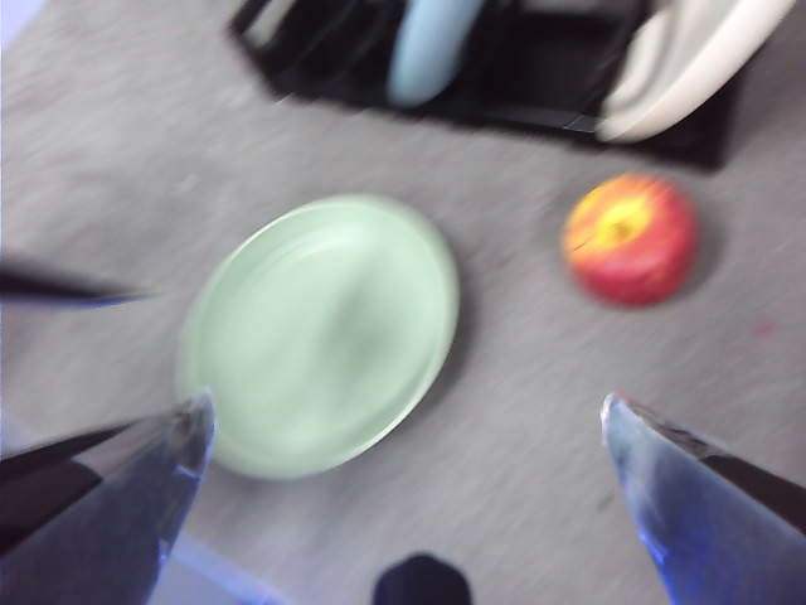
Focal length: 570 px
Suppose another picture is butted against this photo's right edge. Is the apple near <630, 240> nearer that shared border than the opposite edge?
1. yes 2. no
1. yes
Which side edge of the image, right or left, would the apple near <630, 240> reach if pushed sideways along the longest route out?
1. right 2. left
2. left
